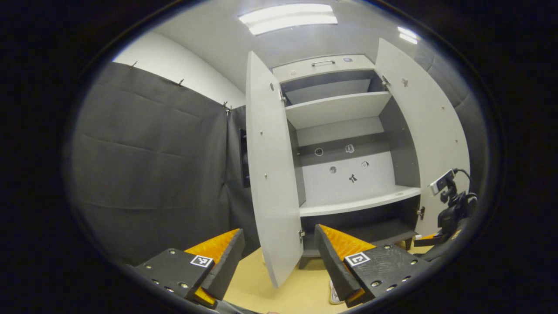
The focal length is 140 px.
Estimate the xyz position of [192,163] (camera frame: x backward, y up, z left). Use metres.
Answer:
(-0.878, -0.034, 0.625)

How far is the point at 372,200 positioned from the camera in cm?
38.0

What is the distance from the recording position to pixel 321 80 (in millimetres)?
546

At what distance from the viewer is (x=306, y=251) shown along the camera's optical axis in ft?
1.351

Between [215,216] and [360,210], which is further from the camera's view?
[215,216]

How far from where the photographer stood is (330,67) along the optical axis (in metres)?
0.485

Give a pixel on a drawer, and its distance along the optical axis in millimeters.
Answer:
[322, 67], 501 millimeters

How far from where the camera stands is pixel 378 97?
421 mm

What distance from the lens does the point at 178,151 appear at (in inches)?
31.06

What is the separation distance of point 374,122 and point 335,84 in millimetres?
304

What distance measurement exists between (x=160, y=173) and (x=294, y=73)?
3.250 ft

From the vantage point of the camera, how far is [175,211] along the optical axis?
0.650 metres

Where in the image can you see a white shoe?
(335, 293)

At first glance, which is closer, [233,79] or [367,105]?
[367,105]

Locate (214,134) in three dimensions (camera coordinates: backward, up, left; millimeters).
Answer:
(-1045, 234, 523)

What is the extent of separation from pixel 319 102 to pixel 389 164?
0.492 metres

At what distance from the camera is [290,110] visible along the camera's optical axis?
554mm

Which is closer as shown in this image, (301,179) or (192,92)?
(301,179)

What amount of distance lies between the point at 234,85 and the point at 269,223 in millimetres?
2780
